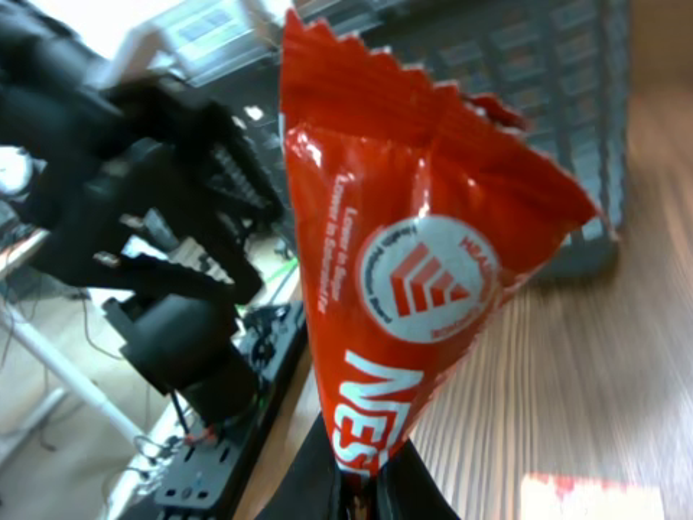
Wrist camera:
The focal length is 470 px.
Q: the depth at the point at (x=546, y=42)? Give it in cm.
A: 29.6 centimetres
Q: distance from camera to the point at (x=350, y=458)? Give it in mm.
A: 70 millimetres
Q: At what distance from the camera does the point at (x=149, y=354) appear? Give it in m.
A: 0.334 metres
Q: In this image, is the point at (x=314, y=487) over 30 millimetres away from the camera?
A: yes
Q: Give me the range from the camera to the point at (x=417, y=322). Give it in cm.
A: 5.8 centimetres
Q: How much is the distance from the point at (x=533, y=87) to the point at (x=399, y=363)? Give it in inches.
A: 12.3 inches
